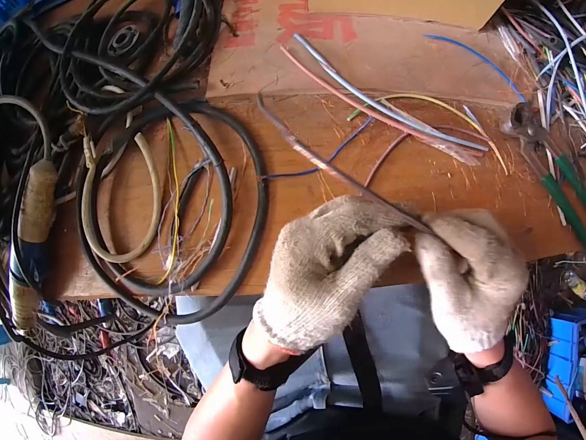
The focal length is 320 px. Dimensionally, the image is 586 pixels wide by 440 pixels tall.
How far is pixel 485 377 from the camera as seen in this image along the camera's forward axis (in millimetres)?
237

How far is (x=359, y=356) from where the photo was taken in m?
0.408

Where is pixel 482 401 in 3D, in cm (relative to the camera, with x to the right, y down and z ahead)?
(19.8, 20.1, 26.9)

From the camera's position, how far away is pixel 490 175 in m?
0.287

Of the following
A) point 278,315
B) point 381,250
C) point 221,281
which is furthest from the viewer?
point 221,281

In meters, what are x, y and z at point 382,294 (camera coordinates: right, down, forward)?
(0.128, 0.109, 0.450)

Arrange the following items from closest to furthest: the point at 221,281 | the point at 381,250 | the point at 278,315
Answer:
1. the point at 381,250
2. the point at 278,315
3. the point at 221,281

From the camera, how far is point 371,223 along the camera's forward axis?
20.6 centimetres

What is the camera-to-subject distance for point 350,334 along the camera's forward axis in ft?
1.403

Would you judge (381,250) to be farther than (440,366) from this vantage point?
No

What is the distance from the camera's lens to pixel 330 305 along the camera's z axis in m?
0.210

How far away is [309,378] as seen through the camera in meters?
0.396

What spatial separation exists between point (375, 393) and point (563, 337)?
0.872 m

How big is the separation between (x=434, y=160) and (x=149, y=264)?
0.298m

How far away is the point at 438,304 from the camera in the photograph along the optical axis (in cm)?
21.4

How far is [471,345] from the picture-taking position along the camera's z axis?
0.218m

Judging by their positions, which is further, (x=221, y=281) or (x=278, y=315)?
(x=221, y=281)

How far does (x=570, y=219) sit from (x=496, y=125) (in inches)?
5.62

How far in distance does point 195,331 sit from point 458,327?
36.8 cm

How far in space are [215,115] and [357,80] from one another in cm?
14.2

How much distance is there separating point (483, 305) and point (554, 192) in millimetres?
188

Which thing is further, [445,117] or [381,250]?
[445,117]

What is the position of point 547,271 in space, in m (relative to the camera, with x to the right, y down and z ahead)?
(0.887, 0.171, 0.870)
